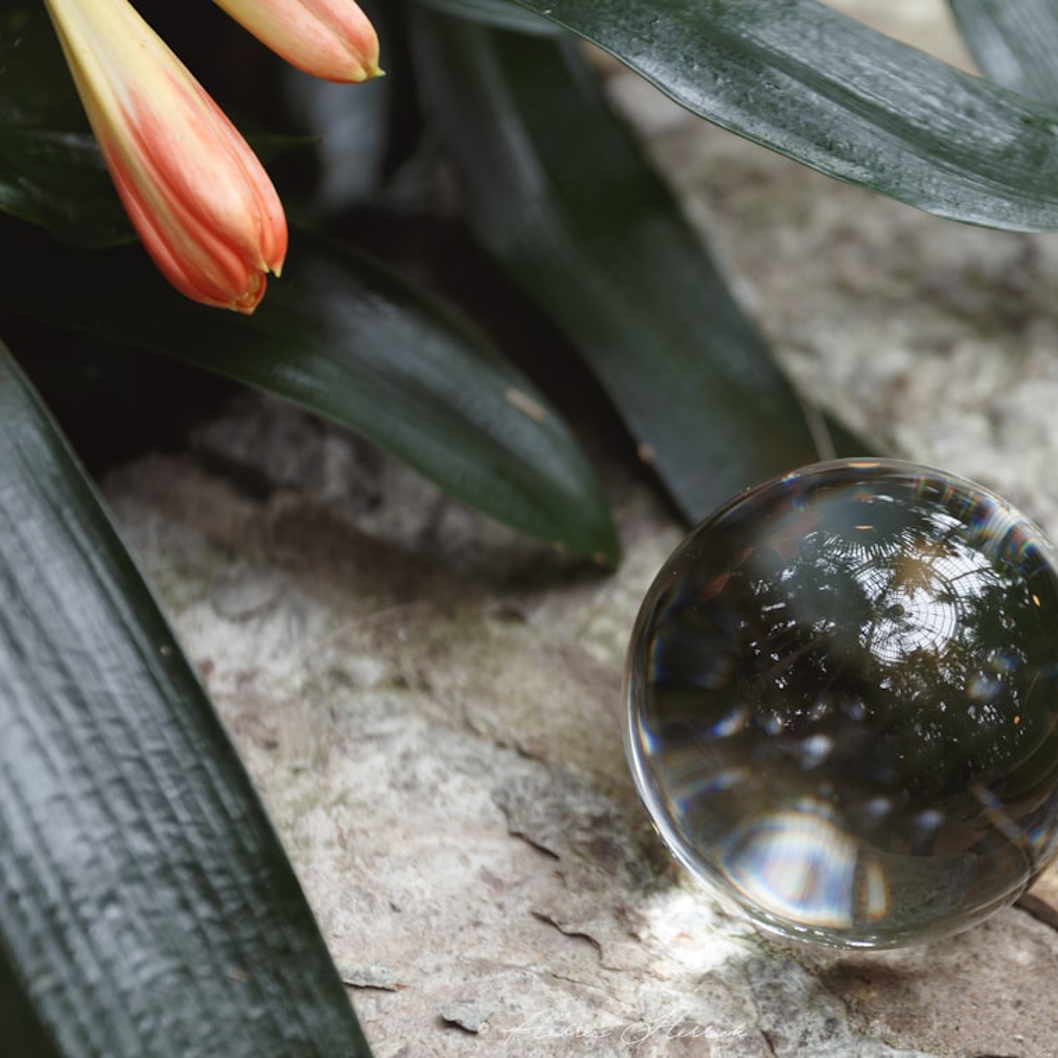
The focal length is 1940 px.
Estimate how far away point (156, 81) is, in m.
0.290
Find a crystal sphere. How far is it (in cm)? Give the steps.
Location: (869, 703)
Edge pixels: (831, 464), (902, 941)
Size in the image = √((902 − 831)² + (941 − 464)²) = 482 px
True size ≈ 7.5 cm
Depth = focal length × true size / size in the image = 1940 × 7.5 / 482 = 30.2 cm
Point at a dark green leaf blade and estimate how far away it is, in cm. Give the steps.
Location: (611, 259)
Edge pixels: (418, 13), (761, 477)
Size in the image = √((761 − 418)² + (477 − 13)²) = 577 px
True size ≈ 12.1 cm
Depth = focal length × true size / size in the image = 1940 × 12.1 / 577 = 40.7 cm
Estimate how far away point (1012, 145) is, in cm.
32.3
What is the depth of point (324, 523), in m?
0.383
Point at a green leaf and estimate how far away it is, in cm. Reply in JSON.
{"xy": [339, 370], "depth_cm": 34.6}
